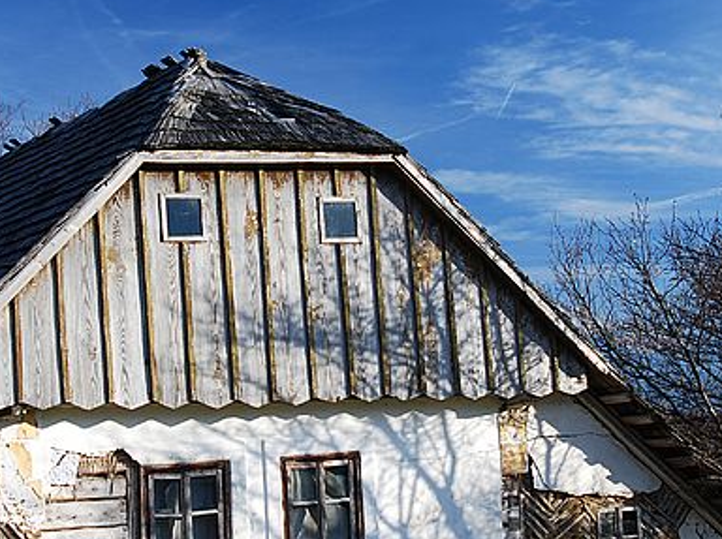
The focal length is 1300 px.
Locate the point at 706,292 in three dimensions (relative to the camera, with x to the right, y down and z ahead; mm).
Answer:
(4389, 288, 16404)

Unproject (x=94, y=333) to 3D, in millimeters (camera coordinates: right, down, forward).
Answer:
(-2616, 634, 12816)

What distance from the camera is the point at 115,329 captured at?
12.9 meters

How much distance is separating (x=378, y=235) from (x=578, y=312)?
717 cm

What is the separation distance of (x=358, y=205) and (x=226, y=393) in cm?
262

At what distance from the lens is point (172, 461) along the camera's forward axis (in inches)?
517

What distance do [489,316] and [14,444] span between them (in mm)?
5443

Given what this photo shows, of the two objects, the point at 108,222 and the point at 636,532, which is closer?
the point at 108,222

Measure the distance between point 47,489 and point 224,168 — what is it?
3.78 m

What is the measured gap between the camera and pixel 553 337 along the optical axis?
15.0m

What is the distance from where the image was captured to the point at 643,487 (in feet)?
51.4

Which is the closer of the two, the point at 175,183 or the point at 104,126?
the point at 175,183

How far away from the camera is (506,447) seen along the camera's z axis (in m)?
14.9

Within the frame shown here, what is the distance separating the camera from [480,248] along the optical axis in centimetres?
1464

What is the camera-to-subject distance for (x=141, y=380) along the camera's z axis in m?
12.9

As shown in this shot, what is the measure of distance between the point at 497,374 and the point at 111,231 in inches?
181

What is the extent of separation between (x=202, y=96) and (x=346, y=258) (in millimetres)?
2598

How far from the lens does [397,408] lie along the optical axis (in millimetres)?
14325

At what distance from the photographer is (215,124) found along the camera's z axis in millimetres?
14144

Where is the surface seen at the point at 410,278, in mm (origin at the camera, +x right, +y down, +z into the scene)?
(553, 108, 14386)

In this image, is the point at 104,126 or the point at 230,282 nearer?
the point at 230,282
